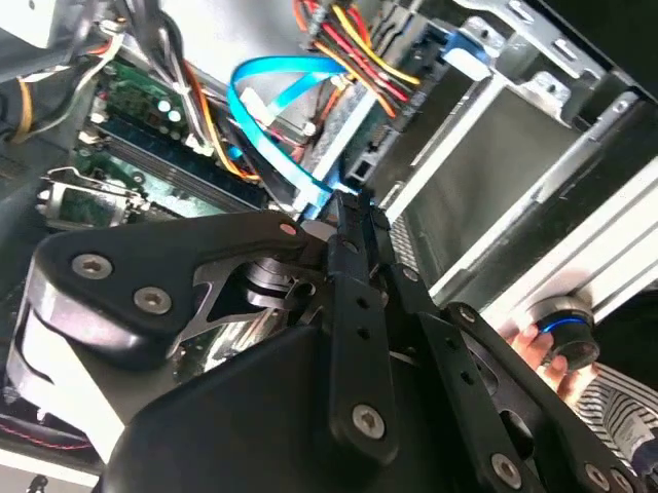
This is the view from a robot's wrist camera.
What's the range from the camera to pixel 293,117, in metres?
0.316
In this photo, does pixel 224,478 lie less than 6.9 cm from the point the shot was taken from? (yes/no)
yes
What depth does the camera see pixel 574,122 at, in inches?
6.1
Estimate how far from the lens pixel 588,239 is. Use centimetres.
38.8
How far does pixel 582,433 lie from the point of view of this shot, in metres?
0.088
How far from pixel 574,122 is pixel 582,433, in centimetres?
11.8
